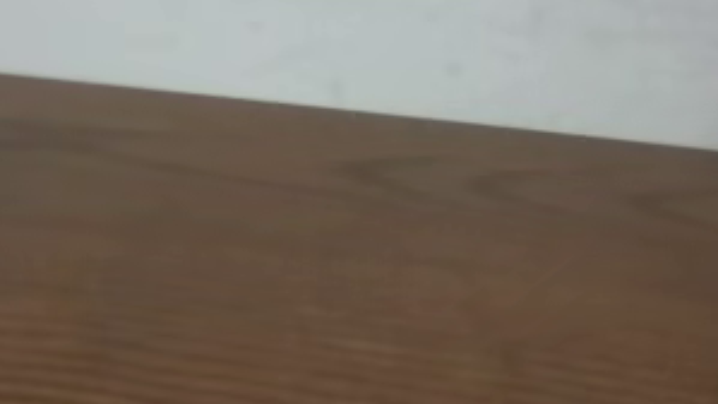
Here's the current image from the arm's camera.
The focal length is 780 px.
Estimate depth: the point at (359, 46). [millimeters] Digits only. 588
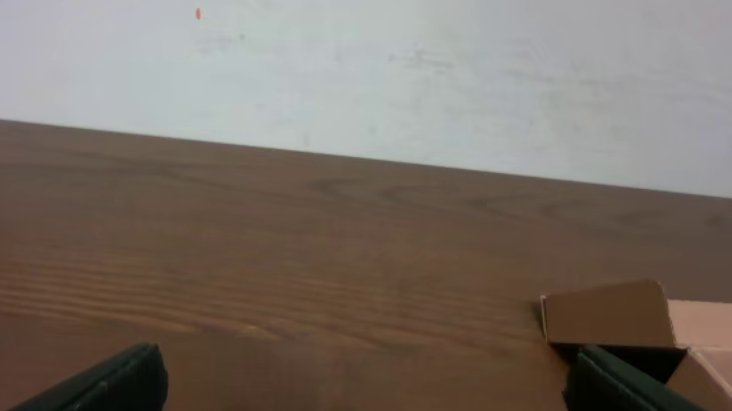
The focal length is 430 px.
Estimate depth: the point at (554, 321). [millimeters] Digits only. 341
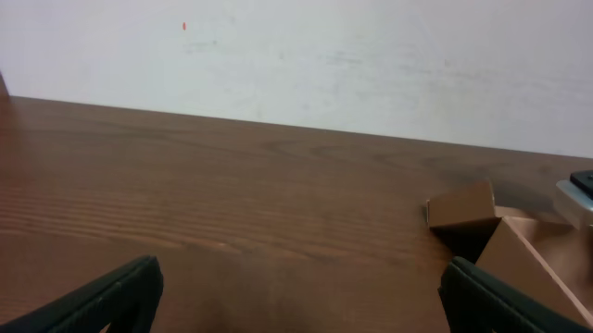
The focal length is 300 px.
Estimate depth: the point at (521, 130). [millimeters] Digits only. 598
